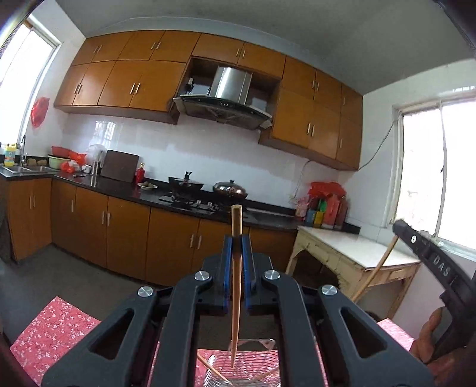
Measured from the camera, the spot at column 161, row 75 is 1.28 m away.
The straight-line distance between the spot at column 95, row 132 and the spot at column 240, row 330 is 2.39 m.
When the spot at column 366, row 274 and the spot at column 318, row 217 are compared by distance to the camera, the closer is the spot at column 366, row 274.
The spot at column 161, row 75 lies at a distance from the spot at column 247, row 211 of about 1.49 m.
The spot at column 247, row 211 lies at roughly 1.68 m from the camera.
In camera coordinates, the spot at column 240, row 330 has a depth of 1.04 m.
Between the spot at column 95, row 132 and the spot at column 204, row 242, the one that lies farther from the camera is the spot at column 95, row 132.
